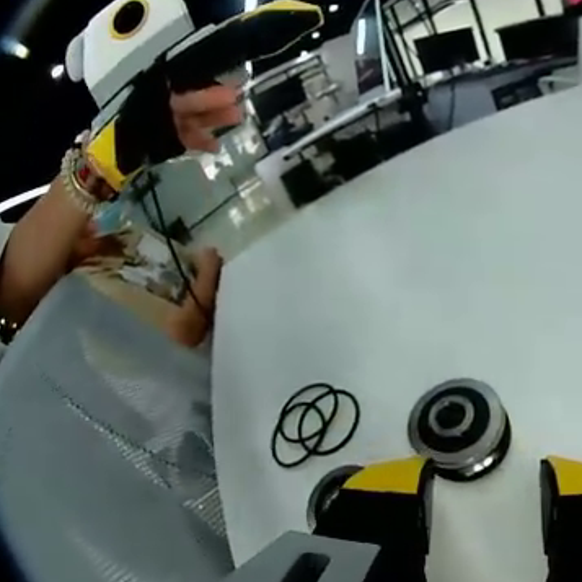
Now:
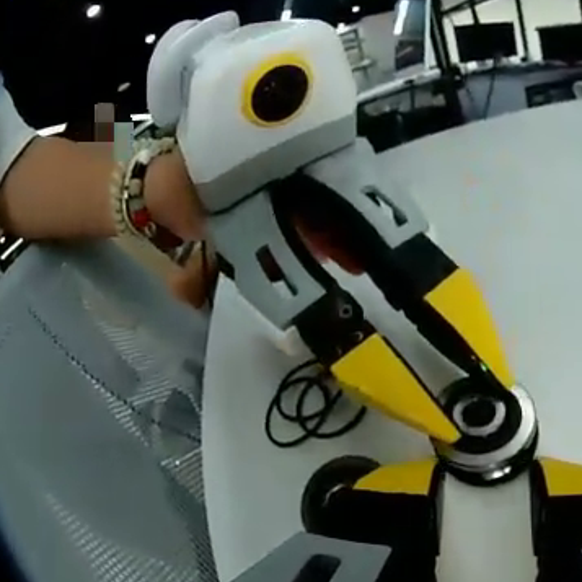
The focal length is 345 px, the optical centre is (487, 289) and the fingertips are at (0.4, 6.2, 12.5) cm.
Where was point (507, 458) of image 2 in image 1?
[484, 452]
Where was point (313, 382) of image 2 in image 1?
[310, 405]
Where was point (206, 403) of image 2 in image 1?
[216, 437]
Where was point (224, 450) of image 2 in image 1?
[236, 478]
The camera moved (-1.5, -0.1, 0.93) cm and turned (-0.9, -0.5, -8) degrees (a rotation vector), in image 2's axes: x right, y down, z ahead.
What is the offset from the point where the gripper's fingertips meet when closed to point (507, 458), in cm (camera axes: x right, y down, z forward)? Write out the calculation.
Match in image 1: (484, 452)
Lens distortion: too large to triangulate
Estimated depth ≈ 10.9 cm
Right of the camera ≈ 0.7 cm
Down from the camera ≈ 5.8 cm
From the fingertips = (right, down, depth) − fingertips = (0.7, 5.8, 10.9) − (0.4, 6.2, 12.5) = (0.3, -0.4, -1.6) cm
Would closing now pinch that exact spot? yes
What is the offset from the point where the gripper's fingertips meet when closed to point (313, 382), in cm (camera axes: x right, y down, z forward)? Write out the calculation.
Match in image 1: (310, 405)
Lens distortion: too large to triangulate
Estimated depth ≈ 16.7 cm
Right of the camera ≈ -9.5 cm
Down from the camera ≈ 5.1 cm
From the fingertips = (right, down, depth) − fingertips = (-9.5, 5.1, 16.7) − (0.4, 6.2, 12.5) = (-9.9, -1.1, 4.2) cm
Would closing now pinch that exact spot? no
